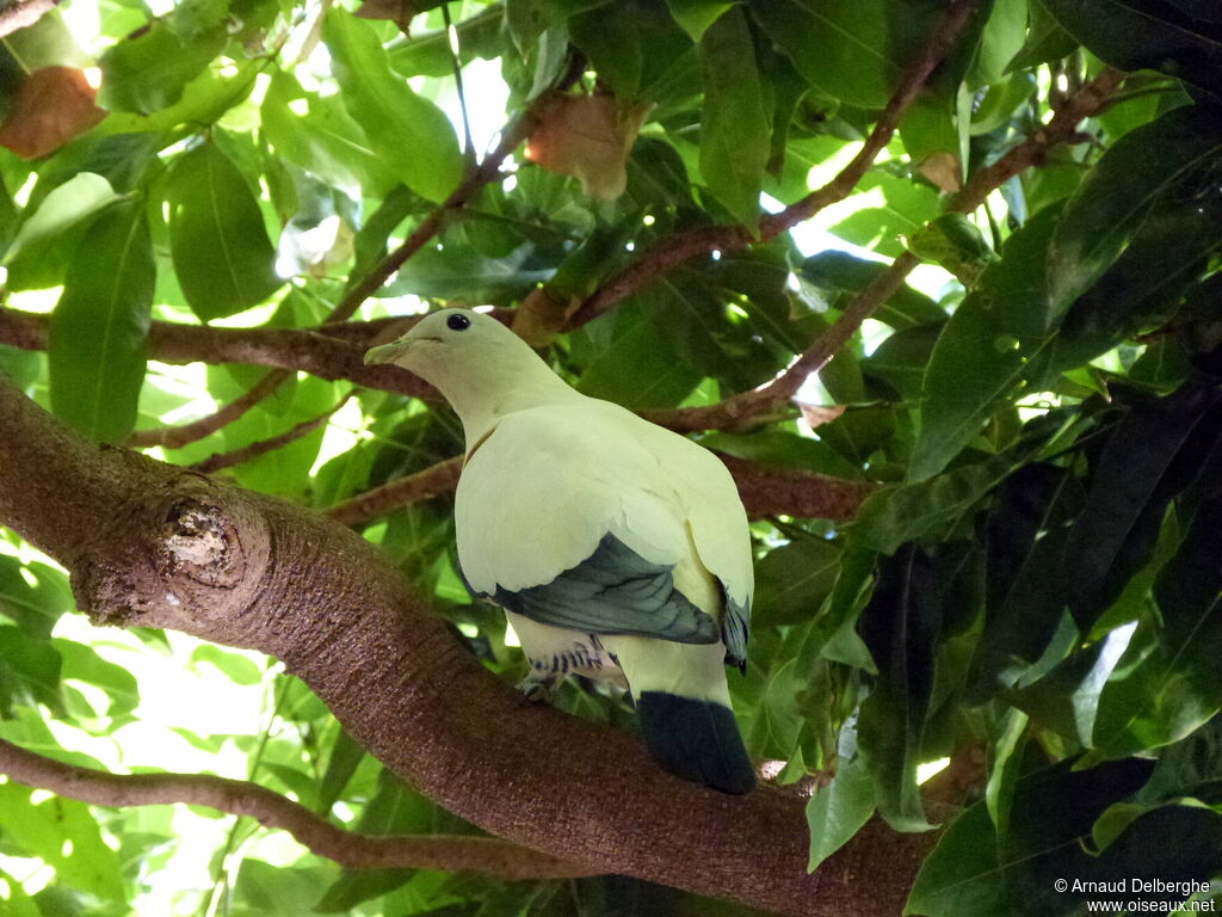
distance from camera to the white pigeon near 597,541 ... 45.3 in
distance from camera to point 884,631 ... 46.0 in
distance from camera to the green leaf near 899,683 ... 45.7 in
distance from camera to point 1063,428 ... 45.5 in
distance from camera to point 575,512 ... 45.9 in
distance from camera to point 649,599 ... 44.3 in
